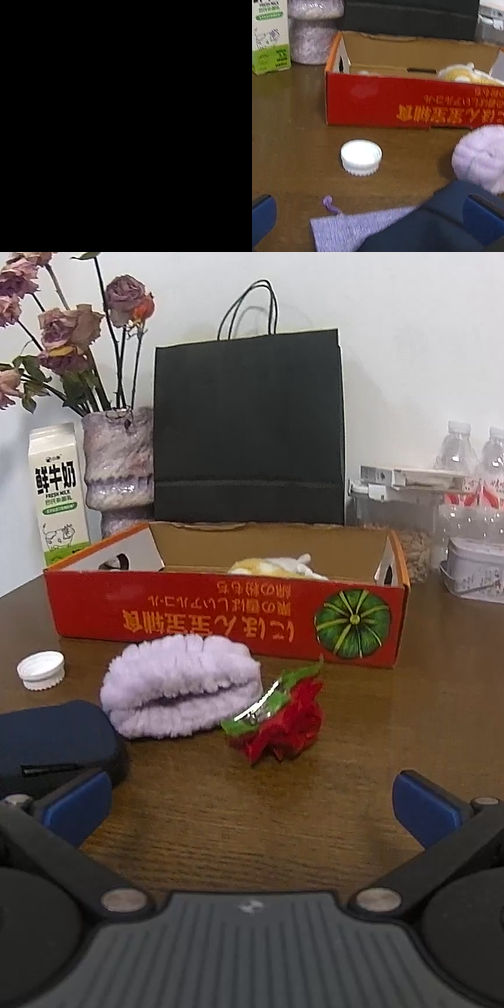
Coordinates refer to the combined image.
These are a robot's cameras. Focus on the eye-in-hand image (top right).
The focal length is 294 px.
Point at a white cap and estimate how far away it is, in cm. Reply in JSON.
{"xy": [360, 156], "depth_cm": 28.7}
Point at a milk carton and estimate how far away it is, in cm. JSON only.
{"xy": [263, 12], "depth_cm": 45.5}
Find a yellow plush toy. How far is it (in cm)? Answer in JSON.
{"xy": [469, 73], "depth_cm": 39.9}
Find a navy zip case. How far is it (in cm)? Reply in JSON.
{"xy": [422, 242], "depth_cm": 16.8}
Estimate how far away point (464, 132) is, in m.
0.367
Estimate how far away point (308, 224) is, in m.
0.228
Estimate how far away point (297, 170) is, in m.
0.285
